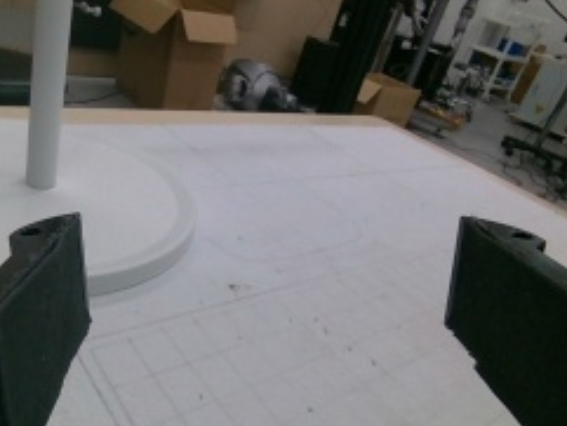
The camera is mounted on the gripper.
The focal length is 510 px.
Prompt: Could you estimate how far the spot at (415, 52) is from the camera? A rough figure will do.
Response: 145 inches.

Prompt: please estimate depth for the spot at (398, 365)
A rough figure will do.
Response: 11 inches.

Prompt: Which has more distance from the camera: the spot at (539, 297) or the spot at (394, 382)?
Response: The spot at (394, 382).

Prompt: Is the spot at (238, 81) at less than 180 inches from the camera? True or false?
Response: True.

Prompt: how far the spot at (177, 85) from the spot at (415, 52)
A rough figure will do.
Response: 80 inches.

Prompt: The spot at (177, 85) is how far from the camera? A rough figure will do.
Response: 91 inches.

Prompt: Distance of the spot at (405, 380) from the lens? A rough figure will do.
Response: 11 inches.

